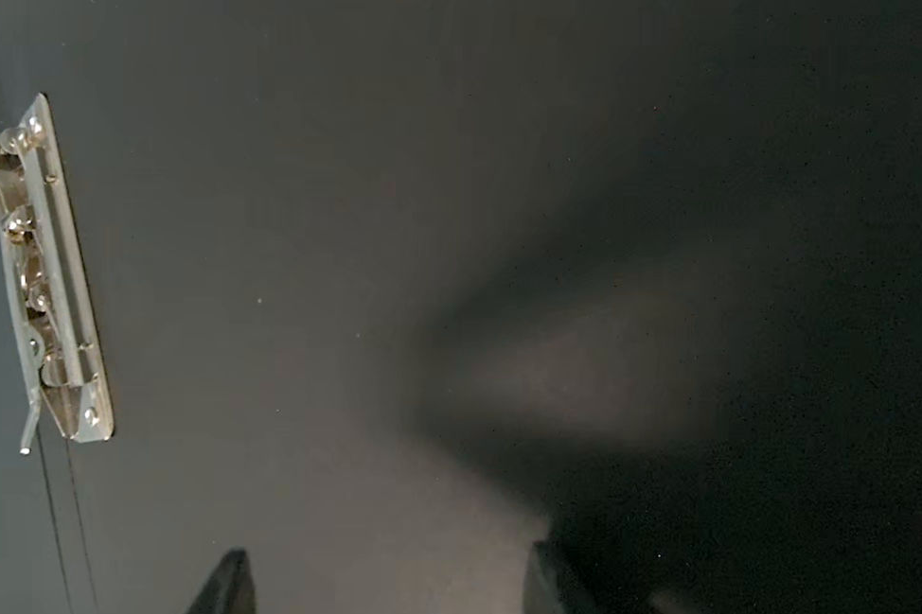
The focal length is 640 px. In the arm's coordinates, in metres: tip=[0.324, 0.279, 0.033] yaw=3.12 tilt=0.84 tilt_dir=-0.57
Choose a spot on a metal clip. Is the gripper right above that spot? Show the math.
Metal clip: at (44, 272)
Where the gripper would land: (434, 538)
Offset right in the picture ≈ -0.148 m
Offset up in the picture ≈ 0.027 m
Picture right, in the arm's axes = (cos(yaw), sin(yaw)) = (cos(3.12), sin(3.12)) = (-1.000, 0.022)
Picture up, in the arm's axes = (-sin(yaw), cos(yaw)) = (-0.022, -1.000)
Move = offset right * picture right + offset up * picture up = -0.148 * (-1.000, 0.022) + 0.027 * (-0.022, -1.000) = (0.147, -0.030) m
New position = tip + move = (0.324, 0.279) + (0.147, -0.030) = (0.471, 0.249) m
Distance to move = sqrt(0.147^2 + (-0.030)^2) = 0.150 m
Lined up (within 0.02 m)? 0.150 >= 0.02, so no
